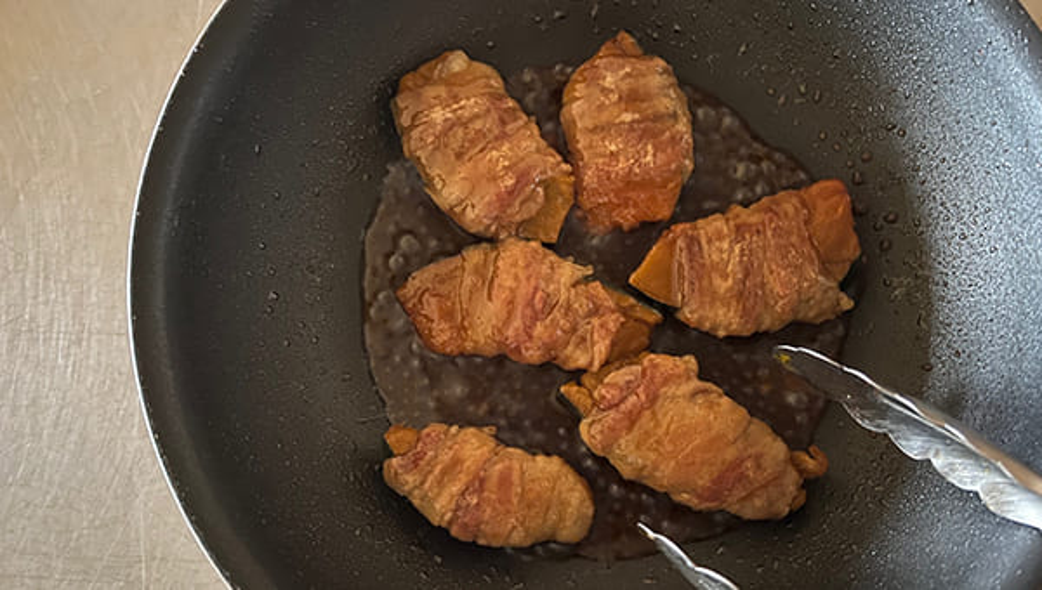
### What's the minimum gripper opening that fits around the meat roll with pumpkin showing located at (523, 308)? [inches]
Roughly 1.4 in.

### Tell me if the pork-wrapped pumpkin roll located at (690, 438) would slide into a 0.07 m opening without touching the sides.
Yes.

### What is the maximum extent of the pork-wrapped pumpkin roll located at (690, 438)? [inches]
Roughly 3.0 in.

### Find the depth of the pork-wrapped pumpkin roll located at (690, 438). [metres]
Roughly 0.402 m.

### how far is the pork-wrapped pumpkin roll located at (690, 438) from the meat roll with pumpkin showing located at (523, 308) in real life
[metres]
Roughly 0.061 m.

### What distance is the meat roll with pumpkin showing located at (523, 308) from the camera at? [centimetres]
Roughly 41.4 cm.

